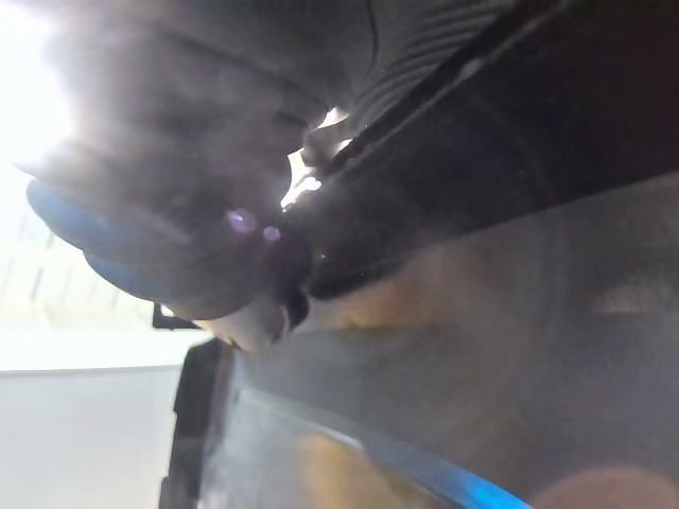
[request] Compute the norm of the vector from the point at (563, 297) to the point at (303, 386). In centimetres, please. No need to be exact.
[reply] 11 centimeters
[request] How much greater is the camera distance to the point at (377, 341) than to the point at (458, 323), in centimetres? No need to be exact.
[reply] 2 centimeters
[request] What's the depth of the point at (303, 386) in this frame, in centimetres? No need to be exact.
[reply] 14 centimeters
[request] How far are the point at (504, 204) and the point at (260, 195) from each other, in centimetres? No need to be exact.
[reply] 6 centimeters
[request] Where along the depth axis is the point at (489, 261), counting from the camera, in centimetres? No need to be exact.
[reply] 9 centimeters
[request] how about the point at (563, 297), is it farther than 4 centimeters from the camera
Yes or no?
[reply] yes
